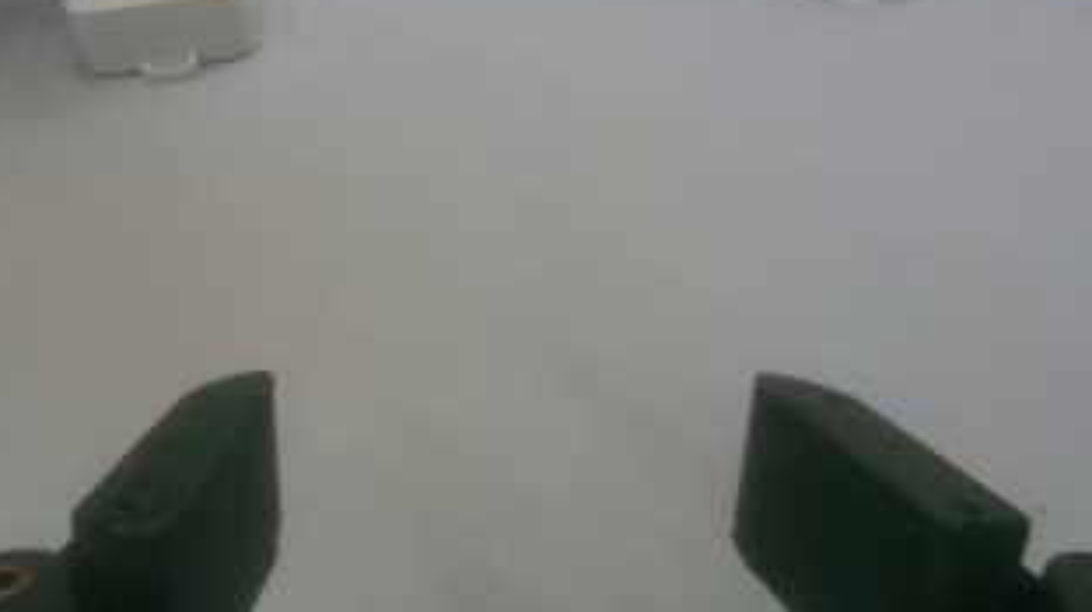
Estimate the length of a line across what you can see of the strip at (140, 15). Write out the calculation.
Actual size ≈ 7.0 cm
Edges: (68, 15), (253, 15)
Apparent size = 253 - 68 = 185 px
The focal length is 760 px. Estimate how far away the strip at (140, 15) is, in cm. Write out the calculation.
Depth = focal length × actual size / apparent size = 760 × 7.0 / 185 = 28.8 cm
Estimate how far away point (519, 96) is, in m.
0.287
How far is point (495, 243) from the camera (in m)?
0.239
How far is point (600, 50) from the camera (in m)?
0.305
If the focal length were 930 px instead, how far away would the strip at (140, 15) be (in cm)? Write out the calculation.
Depth = focal length × actual size / apparent size = 930 × 7.0 / 185 = 35.2 cm
